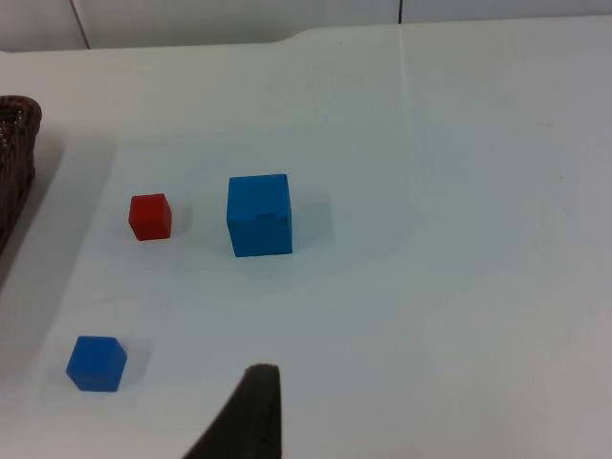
The big blue cube located at (259,215) measures 2 inches across.
The depth of the small blue cube located at (95,361) is 16 inches.
